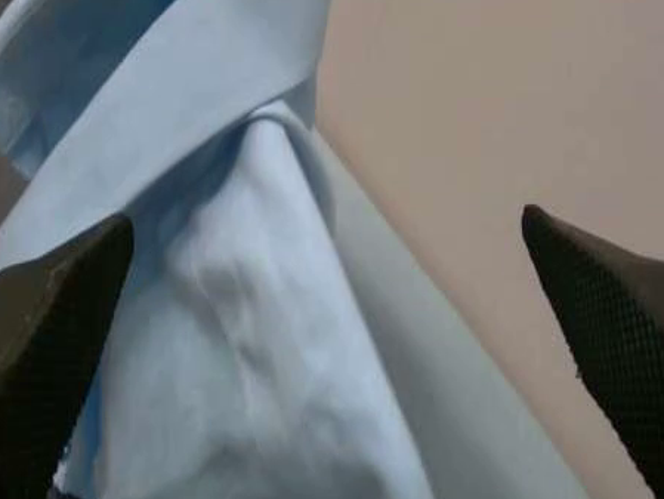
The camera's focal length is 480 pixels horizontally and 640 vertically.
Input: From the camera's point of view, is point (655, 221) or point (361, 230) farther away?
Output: point (361, 230)
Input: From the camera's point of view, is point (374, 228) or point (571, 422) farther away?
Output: point (374, 228)
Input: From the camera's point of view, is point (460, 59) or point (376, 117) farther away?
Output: point (376, 117)
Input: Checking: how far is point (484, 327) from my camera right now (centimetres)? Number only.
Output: 73.4
